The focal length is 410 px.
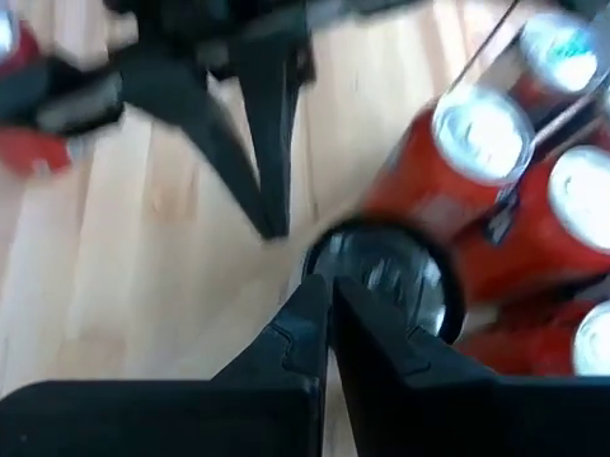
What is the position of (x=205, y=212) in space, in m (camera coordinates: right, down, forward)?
(-0.083, -0.013, 0.342)

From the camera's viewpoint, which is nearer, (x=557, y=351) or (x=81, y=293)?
(x=557, y=351)

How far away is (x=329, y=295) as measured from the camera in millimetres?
93

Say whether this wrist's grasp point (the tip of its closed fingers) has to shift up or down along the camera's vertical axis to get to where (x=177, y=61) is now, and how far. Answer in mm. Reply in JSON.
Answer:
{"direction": "up", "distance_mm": 79}

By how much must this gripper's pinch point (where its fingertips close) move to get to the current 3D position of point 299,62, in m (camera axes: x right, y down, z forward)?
(-0.011, -0.085, 0.057)

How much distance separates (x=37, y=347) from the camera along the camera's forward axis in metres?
0.28

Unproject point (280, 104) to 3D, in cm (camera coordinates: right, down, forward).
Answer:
(-0.9, -4.6, 15.4)

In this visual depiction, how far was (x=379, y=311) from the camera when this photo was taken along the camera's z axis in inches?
3.21

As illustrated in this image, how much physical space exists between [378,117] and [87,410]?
41.3 centimetres

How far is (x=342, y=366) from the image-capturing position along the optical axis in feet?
0.31

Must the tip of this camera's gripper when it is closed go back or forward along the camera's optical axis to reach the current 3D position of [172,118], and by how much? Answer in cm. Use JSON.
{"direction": "forward", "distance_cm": 4.7}

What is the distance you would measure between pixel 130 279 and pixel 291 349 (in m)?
0.28

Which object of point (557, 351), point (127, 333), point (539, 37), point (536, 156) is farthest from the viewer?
point (127, 333)

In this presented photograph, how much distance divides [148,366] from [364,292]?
24.8cm

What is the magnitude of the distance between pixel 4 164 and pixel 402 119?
35.1cm

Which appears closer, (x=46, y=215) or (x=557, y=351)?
(x=557, y=351)

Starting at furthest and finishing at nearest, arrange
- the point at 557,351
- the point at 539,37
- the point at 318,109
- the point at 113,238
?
the point at 318,109, the point at 113,238, the point at 539,37, the point at 557,351

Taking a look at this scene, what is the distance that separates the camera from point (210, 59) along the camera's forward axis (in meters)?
0.16

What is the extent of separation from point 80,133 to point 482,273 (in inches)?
9.52

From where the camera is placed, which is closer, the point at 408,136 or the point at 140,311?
the point at 408,136

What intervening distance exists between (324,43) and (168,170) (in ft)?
0.73

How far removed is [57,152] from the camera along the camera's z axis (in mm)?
304

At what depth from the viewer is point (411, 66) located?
0.45 m

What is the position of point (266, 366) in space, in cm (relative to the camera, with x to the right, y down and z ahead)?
(-0.6, 2.0, 6.1)

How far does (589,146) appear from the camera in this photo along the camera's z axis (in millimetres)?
234

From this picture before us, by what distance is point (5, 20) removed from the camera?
0.23m

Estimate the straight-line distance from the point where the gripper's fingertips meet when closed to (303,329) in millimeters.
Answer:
37
